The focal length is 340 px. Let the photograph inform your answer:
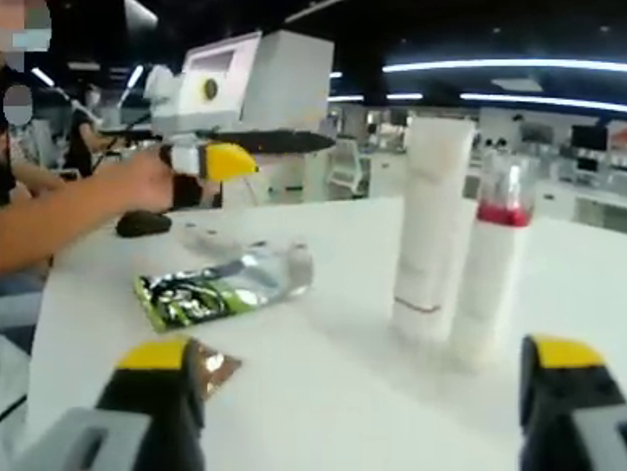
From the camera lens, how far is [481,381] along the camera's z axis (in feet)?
0.700

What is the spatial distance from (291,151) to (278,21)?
501.9 centimetres

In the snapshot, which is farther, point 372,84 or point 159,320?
point 372,84

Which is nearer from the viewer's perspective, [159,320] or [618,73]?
[159,320]

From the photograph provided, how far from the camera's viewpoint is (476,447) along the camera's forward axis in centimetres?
15.4

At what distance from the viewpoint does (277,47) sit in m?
4.541

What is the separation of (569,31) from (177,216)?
427.7cm

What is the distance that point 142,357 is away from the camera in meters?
0.100

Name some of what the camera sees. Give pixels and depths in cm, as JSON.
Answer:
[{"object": "shiny foil sachet", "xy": [224, 283], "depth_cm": 35.9}, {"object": "small gold-coloured wrapper", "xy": [214, 370], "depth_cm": 22.5}, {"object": "red collar", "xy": [504, 214], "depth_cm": 19.7}, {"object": "tall white tube", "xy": [430, 230], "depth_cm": 24.9}]

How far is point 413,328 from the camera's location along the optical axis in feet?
0.903

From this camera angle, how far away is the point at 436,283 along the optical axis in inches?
10.15

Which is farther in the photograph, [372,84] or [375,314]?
[372,84]

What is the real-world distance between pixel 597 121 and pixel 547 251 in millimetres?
4982

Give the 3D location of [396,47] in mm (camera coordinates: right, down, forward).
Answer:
(1220, -2891, 4507)

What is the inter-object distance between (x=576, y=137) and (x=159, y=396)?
550.5 centimetres

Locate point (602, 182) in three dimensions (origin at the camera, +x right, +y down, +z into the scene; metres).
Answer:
(4.060, -0.636, 3.456)

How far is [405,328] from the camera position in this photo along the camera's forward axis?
281 millimetres

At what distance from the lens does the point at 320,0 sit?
11.139 ft
